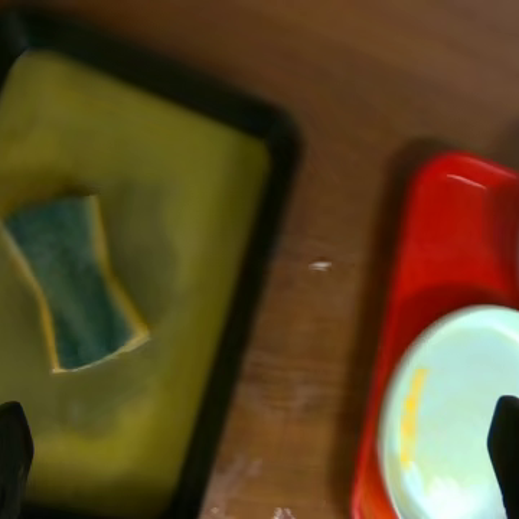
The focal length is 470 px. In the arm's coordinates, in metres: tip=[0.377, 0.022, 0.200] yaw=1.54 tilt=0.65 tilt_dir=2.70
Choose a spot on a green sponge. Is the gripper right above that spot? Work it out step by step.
Green sponge: at (94, 326)
Where the gripper would land: (163, 356)
Offset right in the picture ≈ -0.040 m
Offset up in the picture ≈ 0.018 m
Picture right, in the arm's axes = (cos(yaw), sin(yaw)) = (cos(1.54), sin(1.54)) = (0.031, 1.000)
Picture up, in the arm's axes = (-sin(yaw), cos(yaw)) = (-1.000, 0.031)
Move = offset right · picture right + offset up · picture up = -0.040 · (0.031, 1.000) + 0.018 · (-1.000, 0.031) = (-0.019, -0.039) m
Target = tip + move = (0.377, 0.022) + (-0.019, -0.039) = (0.358, -0.017) m
Distance to move = √((-0.019)² + (-0.039)²) = 0.043 m
Lined up (within 0.02 m)? 0.043 ≥ 0.02, so no
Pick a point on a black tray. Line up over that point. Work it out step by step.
Black tray: at (20, 29)
Where the gripper would land: (163, 356)
Offset right in the picture ≈ -0.090 m
Offset up in the picture ≈ 0.185 m
Picture right, in the arm's axes = (cos(yaw), sin(yaw)) = (cos(1.54), sin(1.54)) = (0.031, 1.000)
Picture up, in the arm's axes = (-sin(yaw), cos(yaw)) = (-1.000, 0.031)
Move = offset right · picture right + offset up · picture up = -0.090 · (0.031, 1.000) + 0.185 · (-1.000, 0.031) = (-0.188, -0.084) m
Target = tip + move = (0.377, 0.022) + (-0.188, -0.084) = (0.189, -0.062) m
Distance to move = √((-0.188)² + (-0.084)²) = 0.206 m
Lined up already (within 0.02 m)? 0.206 ≥ 0.02, so no
